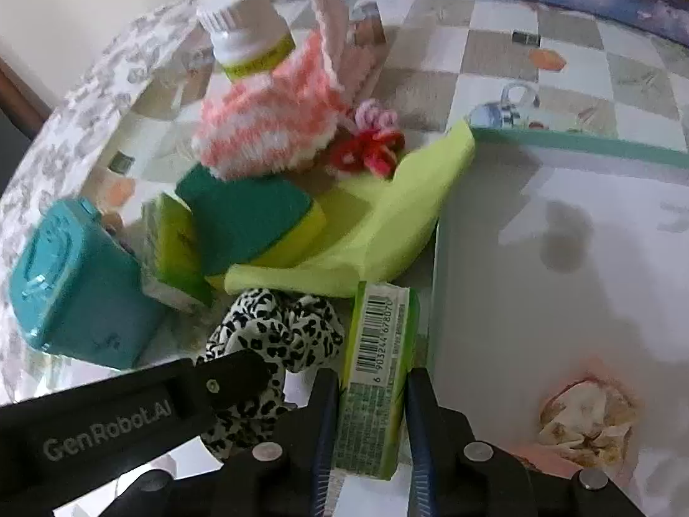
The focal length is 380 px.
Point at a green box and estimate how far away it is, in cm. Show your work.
Location: (375, 376)
Edges: (340, 374), (404, 385)
Size in the image = sqrt((404 - 340)^2 + (385 - 374)^2) = 65 px
Actual size: about 2.0 cm
Depth = focal length * actual size / size in the image = 380 * 2.0 / 65 = 11.7 cm
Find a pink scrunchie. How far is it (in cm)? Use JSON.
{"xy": [375, 118], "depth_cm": 22.3}
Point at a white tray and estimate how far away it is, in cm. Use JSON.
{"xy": [596, 264], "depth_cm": 18.3}
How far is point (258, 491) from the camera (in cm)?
6.7
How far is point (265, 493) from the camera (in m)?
0.069
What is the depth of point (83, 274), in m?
0.154
